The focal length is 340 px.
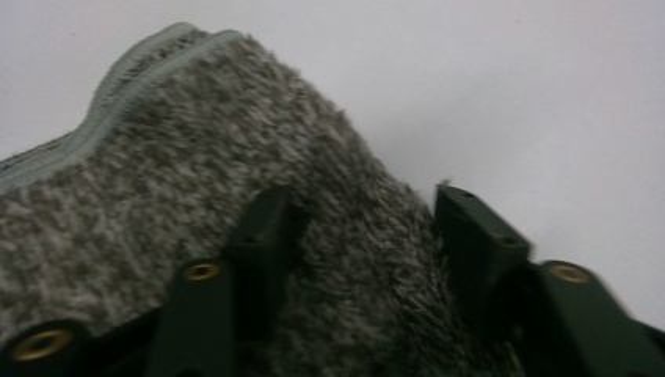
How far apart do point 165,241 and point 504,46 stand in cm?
14.3

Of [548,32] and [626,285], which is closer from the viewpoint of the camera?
[626,285]

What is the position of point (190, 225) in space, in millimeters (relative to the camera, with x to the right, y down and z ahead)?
(-41, 10, 97)

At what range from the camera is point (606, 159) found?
0.385ft

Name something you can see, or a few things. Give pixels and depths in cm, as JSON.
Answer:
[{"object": "cloth", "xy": [236, 181], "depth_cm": 10.2}]

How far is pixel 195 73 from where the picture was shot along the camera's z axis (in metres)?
0.116

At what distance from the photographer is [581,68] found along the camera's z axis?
5.14 inches

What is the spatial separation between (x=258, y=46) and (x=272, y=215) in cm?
7.5

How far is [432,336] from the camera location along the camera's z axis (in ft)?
0.282

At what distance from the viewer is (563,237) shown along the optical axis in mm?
109

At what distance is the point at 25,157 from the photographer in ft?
0.385

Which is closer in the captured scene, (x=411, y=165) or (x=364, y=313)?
(x=364, y=313)

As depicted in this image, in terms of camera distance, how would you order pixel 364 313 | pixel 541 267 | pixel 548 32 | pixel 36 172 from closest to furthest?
pixel 541 267 < pixel 364 313 < pixel 36 172 < pixel 548 32

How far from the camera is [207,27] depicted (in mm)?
153

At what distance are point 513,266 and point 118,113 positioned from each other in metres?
0.125

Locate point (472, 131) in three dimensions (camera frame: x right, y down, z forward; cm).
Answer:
(5.2, -2.1, 12.5)

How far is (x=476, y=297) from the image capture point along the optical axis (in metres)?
0.078
